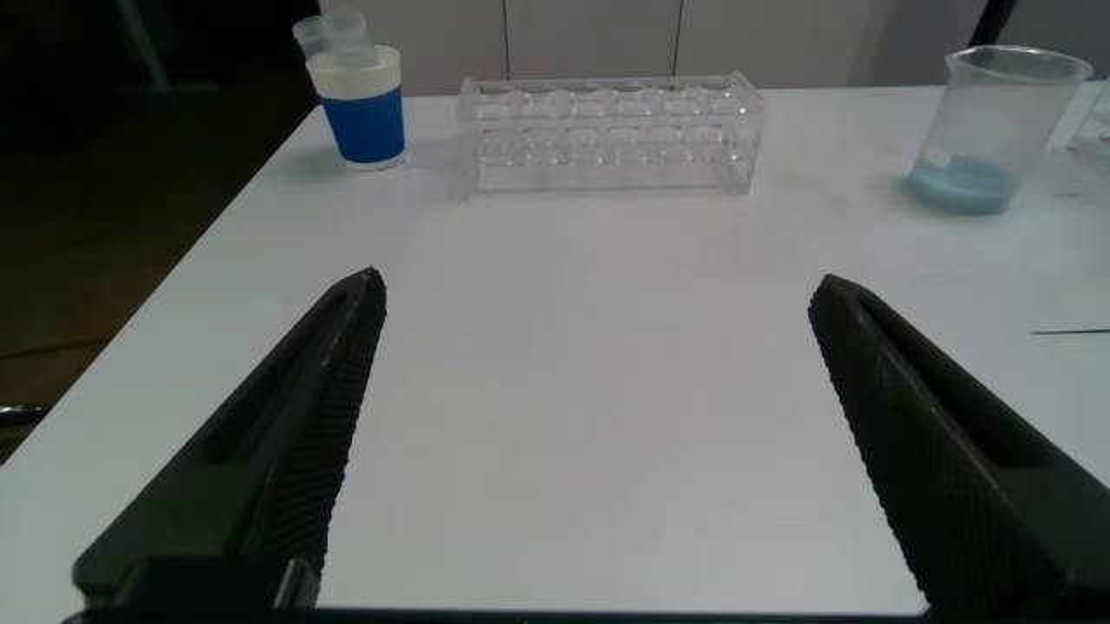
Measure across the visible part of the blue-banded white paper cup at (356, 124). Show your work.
True size ≈ 8.5 cm
Opposite edges: (354, 69), (359, 168)
Size in the image = √((359 - 354)² + (168 - 69)²) = 99 px
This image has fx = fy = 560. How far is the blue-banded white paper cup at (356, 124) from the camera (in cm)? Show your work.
Depth = focal length × true size / size in the image = 560 × 8.5 / 99 = 48.1 cm
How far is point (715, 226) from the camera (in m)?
0.43
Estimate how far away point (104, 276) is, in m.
1.69
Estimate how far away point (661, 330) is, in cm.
33.8
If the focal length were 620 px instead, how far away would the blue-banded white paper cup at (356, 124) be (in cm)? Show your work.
Depth = focal length × true size / size in the image = 620 × 8.5 / 99 = 53.2 cm
